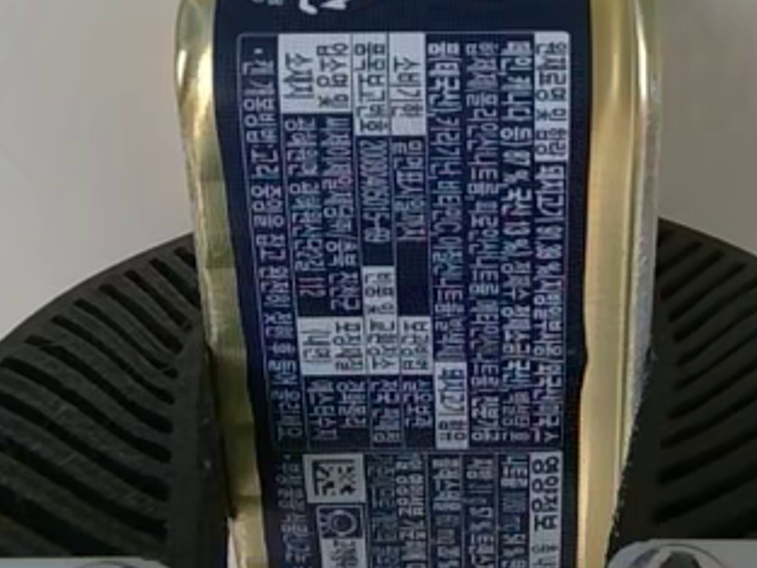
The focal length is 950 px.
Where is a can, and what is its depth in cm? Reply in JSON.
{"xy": [422, 119], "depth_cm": 9.1}
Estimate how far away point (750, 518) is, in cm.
7.8
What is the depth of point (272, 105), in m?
0.090
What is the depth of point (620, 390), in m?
0.102
